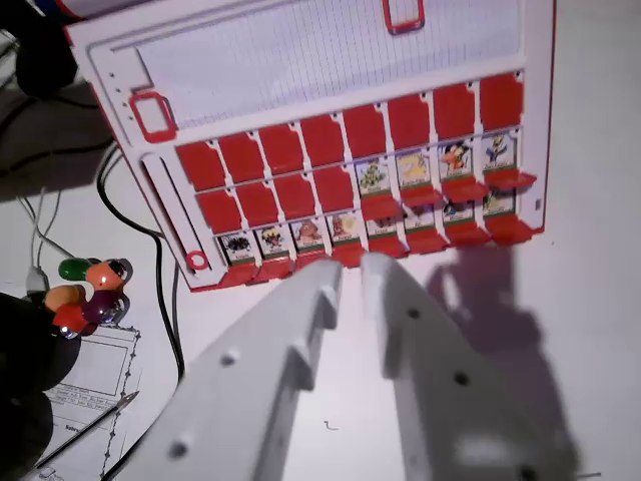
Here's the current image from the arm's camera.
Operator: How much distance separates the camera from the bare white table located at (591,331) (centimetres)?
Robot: 25.9 cm
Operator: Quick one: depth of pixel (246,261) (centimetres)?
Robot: 30.8 cm
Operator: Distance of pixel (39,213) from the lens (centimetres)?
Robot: 38.3 cm
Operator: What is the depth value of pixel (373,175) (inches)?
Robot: 10.7 in
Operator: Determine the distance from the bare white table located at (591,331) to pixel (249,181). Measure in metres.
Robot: 0.281 m
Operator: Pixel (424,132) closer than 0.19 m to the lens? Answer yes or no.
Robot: no
